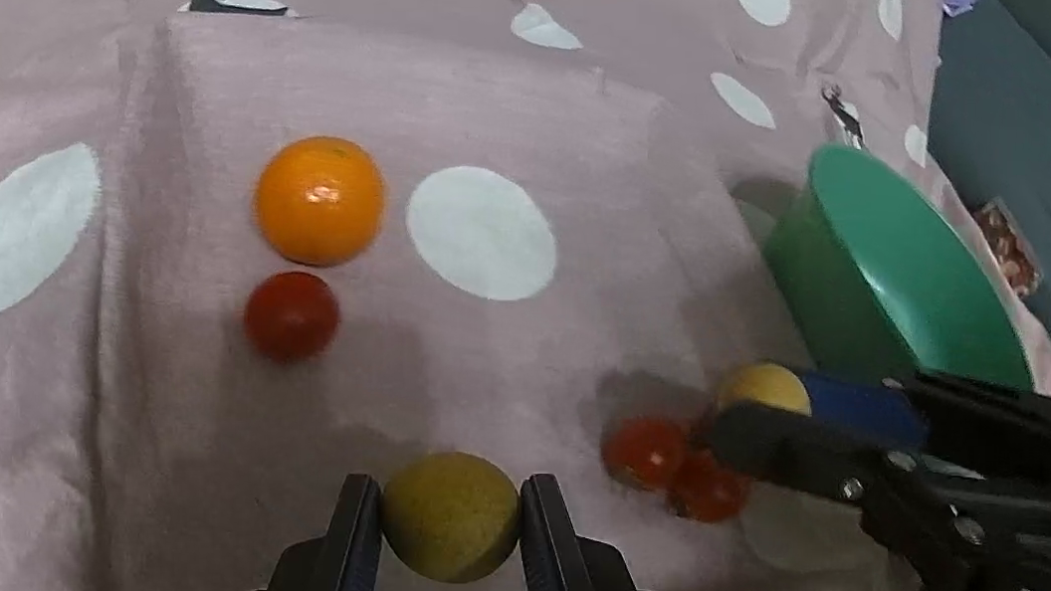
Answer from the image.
Nudging the green bowl seen at <886, 258> so it sits further from the image's vertical centre line means moving it which way, right or left? Answer: right
Which half, top or bottom, does the orange seen at <321, 190> occupy after the frame is given a three-quarter turn anticlockwise? Answer: top
